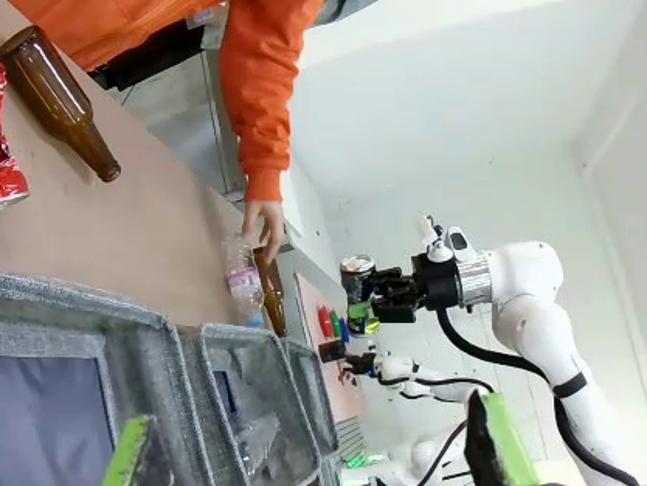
How far back from the lens is point (354,401)?
[a] 8.3 feet
[b] 13.7 feet

a

Work out how far point (391,62) is from the camera's viewpoint.
[a] 1.2 feet
[b] 4.4 feet
[c] 8.5 feet
[d] 2.3 feet

c

Which sits closer to the camera, point (430,87) or point (11,126), in this frame?
[a] point (11,126)
[b] point (430,87)

a

Is point (401,5) set back farther from the camera than point (410,72)?
[a] Yes
[b] No

b

What's the camera's distance to point (542,225)?
[a] 10.6 feet
[b] 7.1 feet

a

Could you work out the distance between point (391,62) and point (354,401)?
[a] 5.3 feet
[b] 2.5 feet

a

How far does point (401,5) sit from point (430,87)?
[a] 0.4 feet
[b] 1.9 feet
[c] 4.0 feet
[d] 0.9 feet

b

